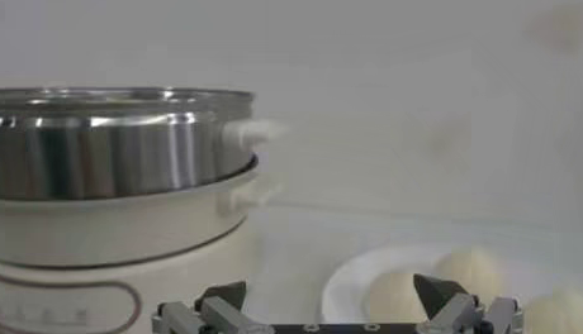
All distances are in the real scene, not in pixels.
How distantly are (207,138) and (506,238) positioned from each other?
0.542m

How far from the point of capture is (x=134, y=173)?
33.5 cm

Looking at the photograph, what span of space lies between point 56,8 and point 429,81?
70.2 cm

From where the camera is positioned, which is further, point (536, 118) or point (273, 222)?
point (273, 222)

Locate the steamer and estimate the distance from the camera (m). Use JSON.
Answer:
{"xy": [93, 176], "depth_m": 0.324}

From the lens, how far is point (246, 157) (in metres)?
0.428

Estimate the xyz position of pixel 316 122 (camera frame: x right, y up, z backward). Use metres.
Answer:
(0.044, 0.077, -0.731)

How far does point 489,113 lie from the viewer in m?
0.653

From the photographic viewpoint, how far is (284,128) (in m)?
0.745

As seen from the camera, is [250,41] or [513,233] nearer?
[513,233]

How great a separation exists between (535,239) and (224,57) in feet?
2.023

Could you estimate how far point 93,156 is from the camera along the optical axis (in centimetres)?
32.2

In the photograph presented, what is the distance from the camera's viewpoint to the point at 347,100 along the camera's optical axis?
0.712 metres

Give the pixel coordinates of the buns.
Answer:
[567,321]

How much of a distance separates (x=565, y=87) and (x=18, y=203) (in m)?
0.709

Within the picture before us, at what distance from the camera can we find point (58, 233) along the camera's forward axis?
33.3 centimetres

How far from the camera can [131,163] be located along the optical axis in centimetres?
33.2

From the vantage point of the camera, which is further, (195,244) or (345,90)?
(345,90)

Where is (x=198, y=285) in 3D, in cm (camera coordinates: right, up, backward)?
(-8.7, -11.2, -39.2)
